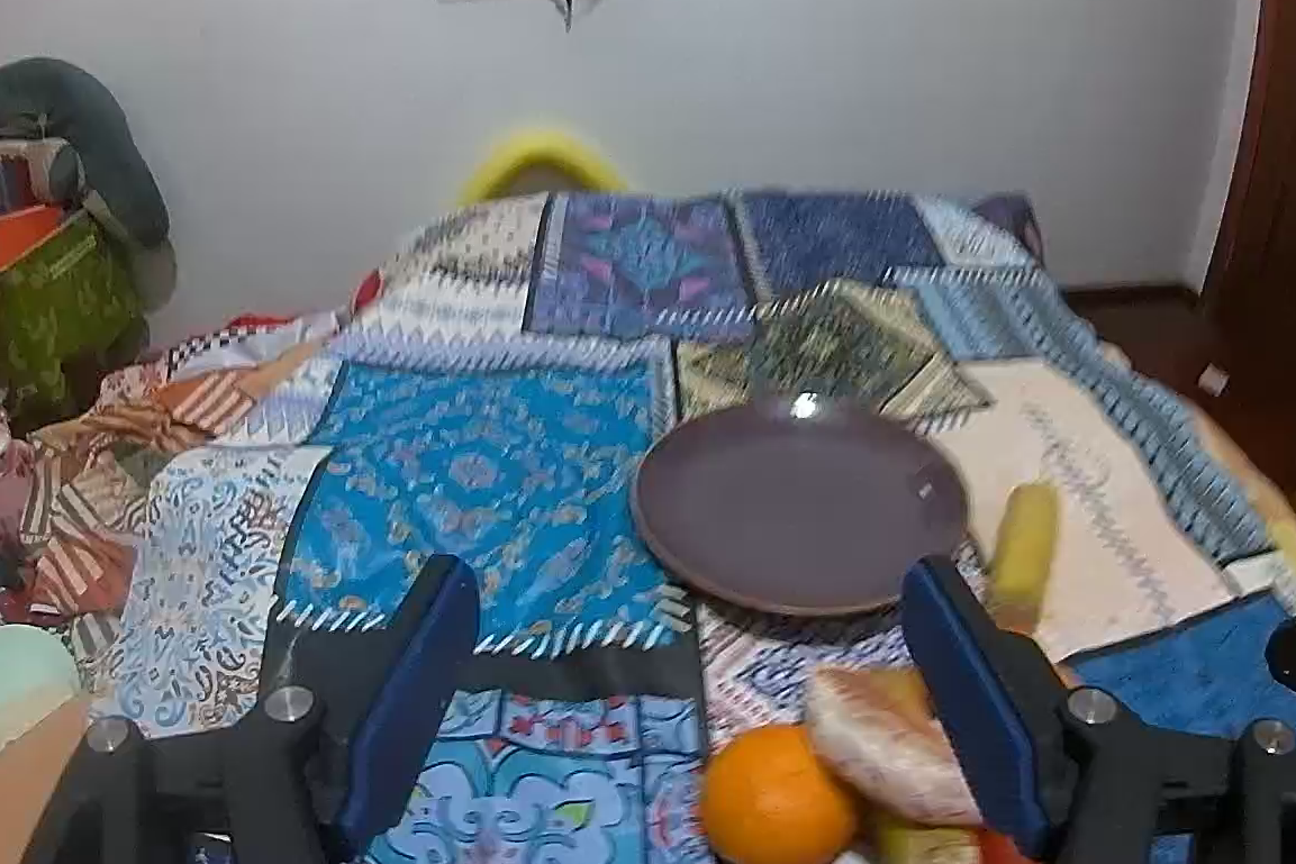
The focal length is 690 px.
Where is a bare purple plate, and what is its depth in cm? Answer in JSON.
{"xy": [799, 503], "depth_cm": 39.5}
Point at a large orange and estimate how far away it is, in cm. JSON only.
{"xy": [775, 808], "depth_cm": 21.1}
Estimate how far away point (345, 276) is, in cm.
136.9
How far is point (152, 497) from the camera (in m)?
0.317
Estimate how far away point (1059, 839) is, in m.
0.054
